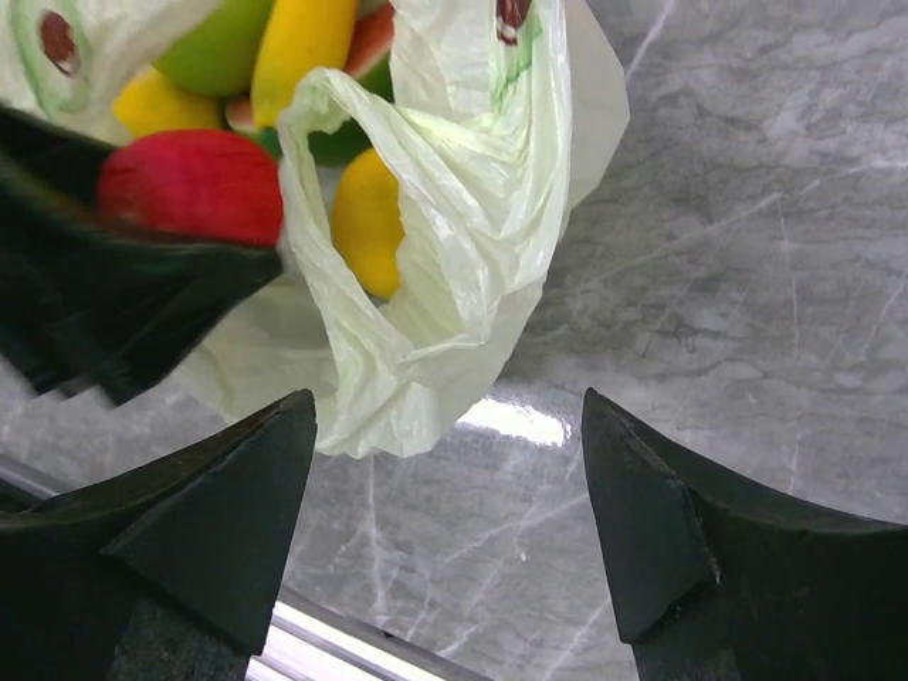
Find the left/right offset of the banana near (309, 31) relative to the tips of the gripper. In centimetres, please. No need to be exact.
Left by 6 centimetres.

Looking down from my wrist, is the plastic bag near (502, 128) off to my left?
No.

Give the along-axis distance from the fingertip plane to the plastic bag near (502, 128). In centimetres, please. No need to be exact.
5 centimetres.

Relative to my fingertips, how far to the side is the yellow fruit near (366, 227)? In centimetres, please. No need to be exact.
Left by 4 centimetres.

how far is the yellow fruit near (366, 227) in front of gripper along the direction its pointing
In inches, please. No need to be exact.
4 inches.

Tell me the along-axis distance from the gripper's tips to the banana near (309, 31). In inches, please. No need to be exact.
7 inches.

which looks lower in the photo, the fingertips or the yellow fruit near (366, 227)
The fingertips.

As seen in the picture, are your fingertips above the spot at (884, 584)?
Yes.

